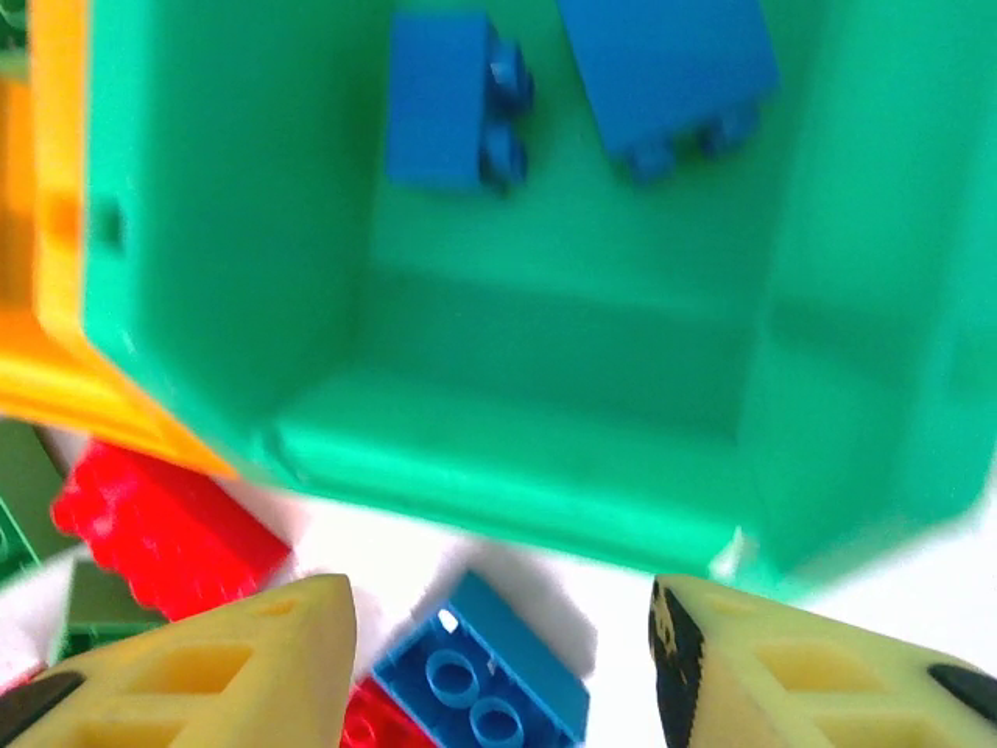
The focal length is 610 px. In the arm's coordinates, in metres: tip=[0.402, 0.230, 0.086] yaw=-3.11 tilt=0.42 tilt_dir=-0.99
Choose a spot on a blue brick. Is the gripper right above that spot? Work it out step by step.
Blue brick: at (673, 69)
Where the gripper would land: (535, 534)
Error right in the picture ≈ 0.026 m
Error up in the picture ≈ 0.086 m
Picture right, in the arm's axes = (cos(yaw), sin(yaw)) = (cos(-3.11), sin(-3.11)) = (-1.000, -0.032)
Picture up, in the arm's axes = (-sin(yaw), cos(yaw)) = (0.032, -1.000)
Move = error right × picture right + error up × picture up = 0.026 × (-1.000, -0.032) + 0.086 × (0.032, -1.000) = (-0.023, -0.087) m
Target = tip + move = (0.402, 0.230) + (-0.023, -0.087) = (0.379, 0.143) m
Length of the move = √((-0.023)² + (-0.087)²) = 0.090 m
Lined up (within 0.02 m)? 0.090 ≥ 0.02, so no
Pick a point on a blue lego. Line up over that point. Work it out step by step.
Blue lego: at (472, 673)
Where the gripper would land: (535, 534)
Error right in the picture ≈ -0.019 m
Error up in the picture ≈ -0.046 m
Picture right, in the arm's axes = (cos(yaw), sin(yaw)) = (cos(-3.11), sin(-3.11)) = (-1.000, -0.032)
Picture up, in the arm's axes = (-sin(yaw), cos(yaw)) = (0.032, -1.000)
Move = error right × picture right + error up × picture up = -0.019 × (-1.000, -0.032) + (-0.046) × (0.032, -1.000) = (0.018, 0.047) m
Target = tip + move = (0.402, 0.230) + (0.018, 0.047) = (0.420, 0.277) m
Length of the move = √(0.018² + 0.047²) = 0.050 m
Lined up already (within 0.02 m)? 0.050 ≥ 0.02, so no
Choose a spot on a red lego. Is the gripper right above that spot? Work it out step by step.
Red lego: at (158, 522)
Where the gripper would land: (535, 534)
Error right in the picture ≈ -0.111 m
Error up in the picture ≈ -0.013 m
Picture right, in the arm's axes = (cos(yaw), sin(yaw)) = (cos(-3.11), sin(-3.11)) = (-1.000, -0.032)
Picture up, in the arm's axes = (-sin(yaw), cos(yaw)) = (0.032, -1.000)
Move = error right × picture right + error up × picture up = -0.111 × (-1.000, -0.032) + (-0.013) × (0.032, -1.000) = (0.111, 0.017) m
Target = tip + move = (0.402, 0.230) + (0.111, 0.017) = (0.513, 0.247) m
Length of the move = √(0.111² + 0.017²) = 0.112 m
Lined up (within 0.02 m)? 0.112 ≥ 0.02, so no
